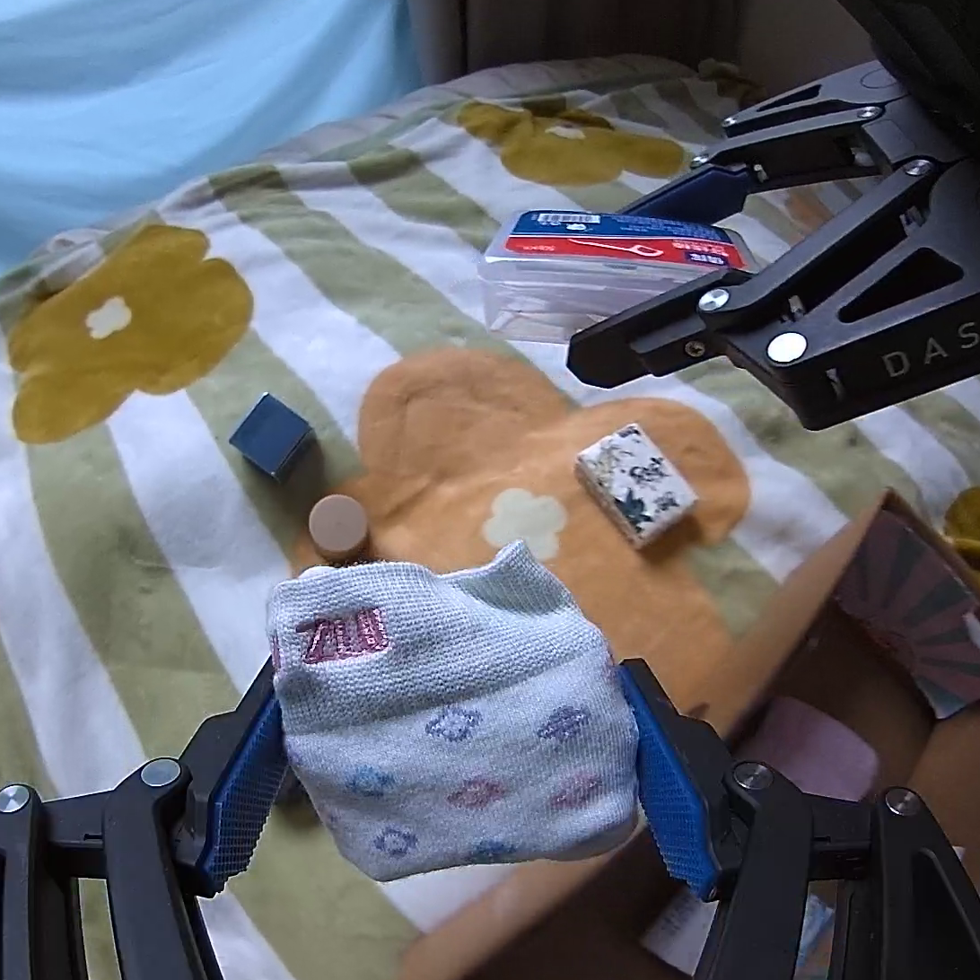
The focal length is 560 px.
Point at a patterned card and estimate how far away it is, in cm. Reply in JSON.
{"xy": [926, 623], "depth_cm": 23.1}
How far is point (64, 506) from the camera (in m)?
0.32
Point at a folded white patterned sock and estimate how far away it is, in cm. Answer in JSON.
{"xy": [450, 730], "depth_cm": 9.4}
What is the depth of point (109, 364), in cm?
38.3
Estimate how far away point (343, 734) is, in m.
0.09
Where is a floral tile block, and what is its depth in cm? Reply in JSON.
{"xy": [636, 484], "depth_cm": 29.8}
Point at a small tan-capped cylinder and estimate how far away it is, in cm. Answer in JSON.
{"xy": [338, 526], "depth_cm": 31.2}
